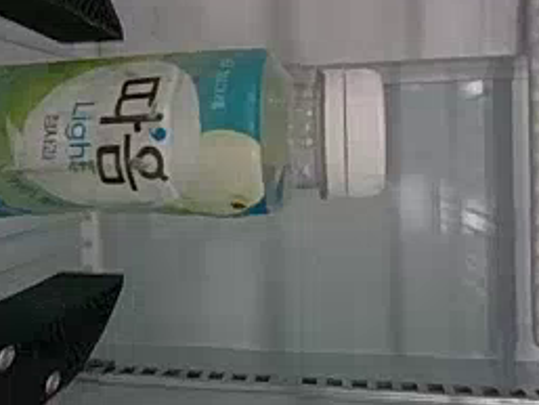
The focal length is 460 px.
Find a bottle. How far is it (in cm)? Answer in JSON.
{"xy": [189, 133], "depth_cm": 12.4}
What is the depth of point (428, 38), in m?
0.269
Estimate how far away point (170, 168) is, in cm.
12.6
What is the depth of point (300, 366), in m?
0.283
